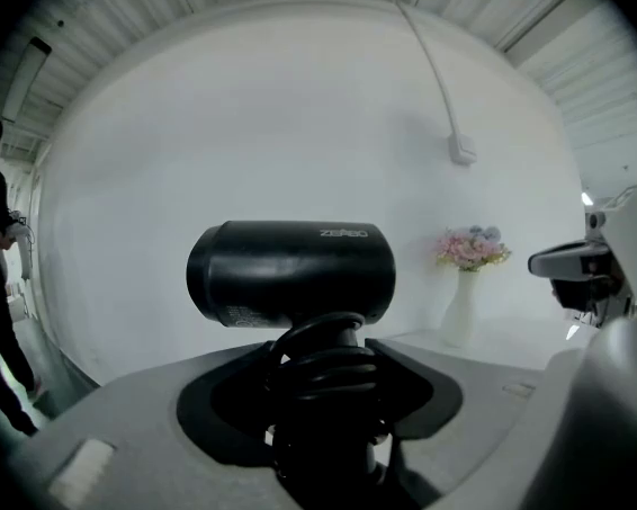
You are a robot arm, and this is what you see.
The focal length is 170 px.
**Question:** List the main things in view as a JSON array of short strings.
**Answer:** ["black cylindrical device", "coiled black cord", "vase", "flowers", "white wall", "wall-mounted box with conduit", "robot arm parts", "person"]

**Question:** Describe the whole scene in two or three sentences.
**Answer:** A black cylindrical device with a coiled cord beneath it is at the centre of a wide-angle view, in front of a plain white wall. A white vase of pink and bluish flowers stands to the right, near parts of robotic equipment. A person in dark clothing is partly visible at the left edge.

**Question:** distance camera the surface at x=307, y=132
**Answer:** 16.6 in.

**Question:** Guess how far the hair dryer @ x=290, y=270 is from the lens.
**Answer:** 3.9 in.

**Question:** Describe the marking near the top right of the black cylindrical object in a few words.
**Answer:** Small, light-coloured brand lettering

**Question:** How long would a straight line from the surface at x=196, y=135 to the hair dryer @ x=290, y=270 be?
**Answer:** 25.5 in.

